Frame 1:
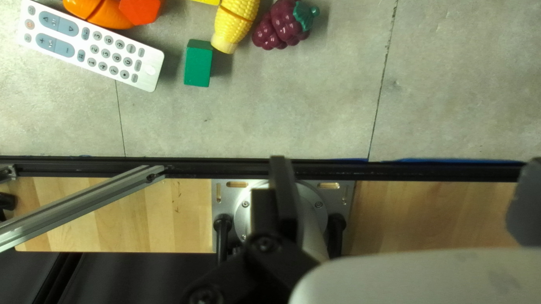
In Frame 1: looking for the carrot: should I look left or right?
left
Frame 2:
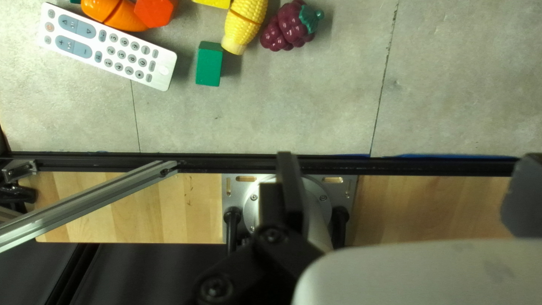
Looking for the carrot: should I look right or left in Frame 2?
left
